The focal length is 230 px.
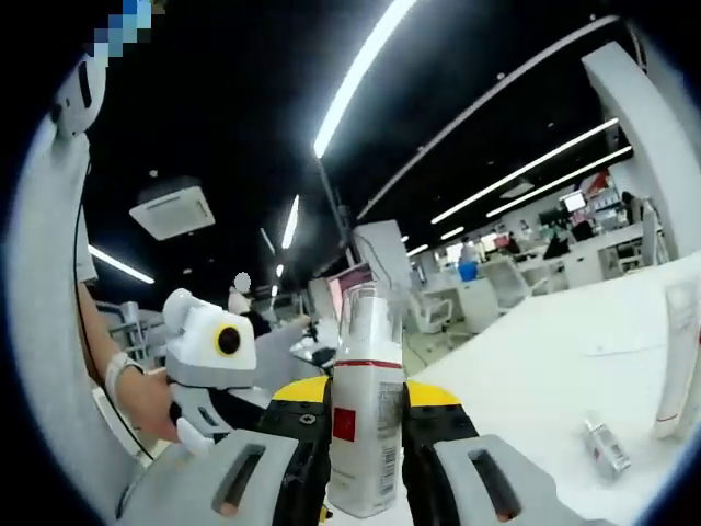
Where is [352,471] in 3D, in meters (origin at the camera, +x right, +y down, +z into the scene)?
(-0.006, 0.096, 0.082)

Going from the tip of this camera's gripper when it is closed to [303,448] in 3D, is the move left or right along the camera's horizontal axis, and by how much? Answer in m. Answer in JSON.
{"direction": "left", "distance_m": 0.030}

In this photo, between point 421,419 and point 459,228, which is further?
point 459,228

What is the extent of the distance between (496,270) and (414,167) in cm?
232.6

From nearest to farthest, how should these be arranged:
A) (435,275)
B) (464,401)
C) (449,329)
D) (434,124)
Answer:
(464,401)
(434,124)
(449,329)
(435,275)

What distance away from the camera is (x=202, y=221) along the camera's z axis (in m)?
2.364

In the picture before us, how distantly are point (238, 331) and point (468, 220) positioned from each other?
19.039 feet

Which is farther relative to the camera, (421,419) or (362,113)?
(362,113)

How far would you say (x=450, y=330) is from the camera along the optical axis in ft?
9.736

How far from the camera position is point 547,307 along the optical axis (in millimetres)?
684

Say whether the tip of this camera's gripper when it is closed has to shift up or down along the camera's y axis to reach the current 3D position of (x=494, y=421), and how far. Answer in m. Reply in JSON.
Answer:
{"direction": "down", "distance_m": 0.186}

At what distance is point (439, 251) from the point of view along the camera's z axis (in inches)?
209.61

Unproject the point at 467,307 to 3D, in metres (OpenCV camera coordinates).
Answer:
(1.298, 0.415, 2.719)

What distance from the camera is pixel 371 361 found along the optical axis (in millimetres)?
94

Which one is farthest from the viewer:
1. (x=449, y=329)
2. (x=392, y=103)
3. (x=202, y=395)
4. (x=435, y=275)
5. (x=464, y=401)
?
(x=435, y=275)

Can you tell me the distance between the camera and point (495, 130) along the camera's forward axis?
8.340 ft

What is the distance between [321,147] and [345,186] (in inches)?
56.57

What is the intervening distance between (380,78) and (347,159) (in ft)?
4.310

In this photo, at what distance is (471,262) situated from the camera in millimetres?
2856

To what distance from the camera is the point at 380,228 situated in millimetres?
4952

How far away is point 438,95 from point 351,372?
2.754 meters

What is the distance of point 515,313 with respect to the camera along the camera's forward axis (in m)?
0.804

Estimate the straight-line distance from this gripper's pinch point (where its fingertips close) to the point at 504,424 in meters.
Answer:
0.307

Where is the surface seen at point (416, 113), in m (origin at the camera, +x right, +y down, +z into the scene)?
(0.592, -1.831, 2.124)

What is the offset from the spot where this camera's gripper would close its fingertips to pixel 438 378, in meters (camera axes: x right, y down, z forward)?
(0.182, 0.216, 0.414)

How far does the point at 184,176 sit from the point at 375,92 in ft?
7.184

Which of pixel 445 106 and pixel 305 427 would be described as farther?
pixel 445 106
